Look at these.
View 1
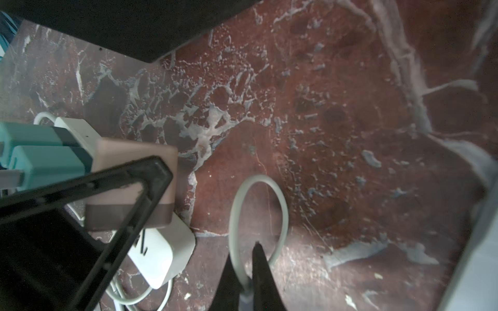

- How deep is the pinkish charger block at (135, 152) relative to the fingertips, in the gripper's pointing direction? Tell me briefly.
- 0.8 inches more.
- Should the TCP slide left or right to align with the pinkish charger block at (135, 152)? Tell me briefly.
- Left.
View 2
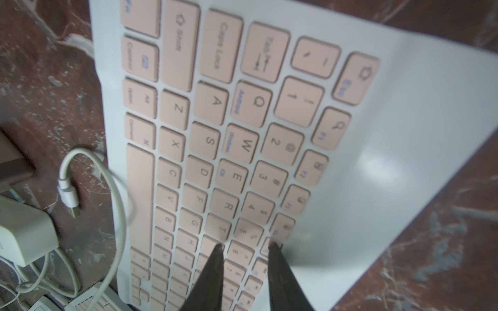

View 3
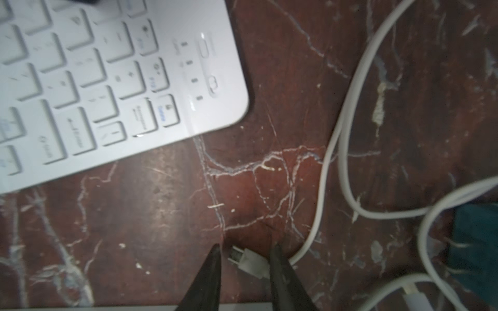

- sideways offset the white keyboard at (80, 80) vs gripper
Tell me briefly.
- Estimate: 3.2 inches left.
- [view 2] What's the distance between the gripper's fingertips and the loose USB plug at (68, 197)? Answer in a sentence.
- The gap is 5.6 inches.
